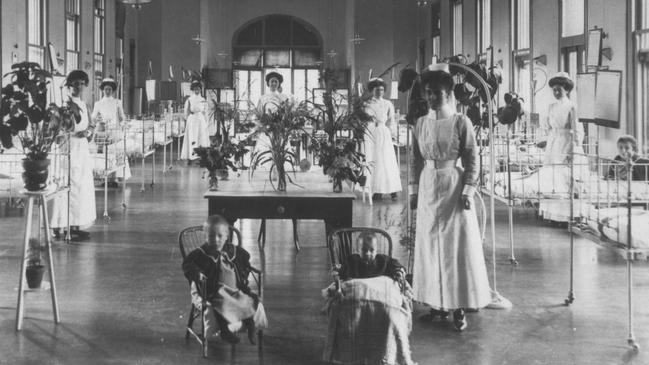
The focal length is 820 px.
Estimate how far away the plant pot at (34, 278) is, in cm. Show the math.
Endpoints: (34, 264), (34, 289)
Real size ~ 17.2 cm
Size in pixels = 289 - 264 = 25 px
Distance = focal length * real size / size in pixels = 820 * 17.2 / 25 = 564.2 cm
